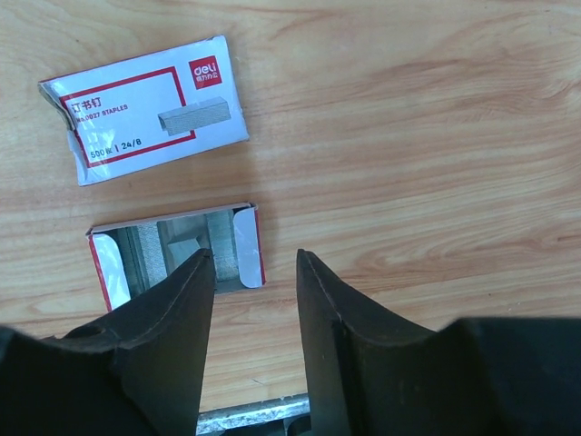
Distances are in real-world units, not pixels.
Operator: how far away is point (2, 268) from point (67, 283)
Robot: 1 inch.
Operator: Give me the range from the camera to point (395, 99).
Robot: 7 inches.
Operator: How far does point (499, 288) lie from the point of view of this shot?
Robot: 9 inches.
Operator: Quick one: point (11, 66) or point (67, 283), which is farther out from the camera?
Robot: Point (67, 283).
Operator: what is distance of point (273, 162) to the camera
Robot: 7 inches.
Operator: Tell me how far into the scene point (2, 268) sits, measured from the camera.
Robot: 6 inches.
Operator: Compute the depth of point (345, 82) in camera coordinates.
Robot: 7 inches.
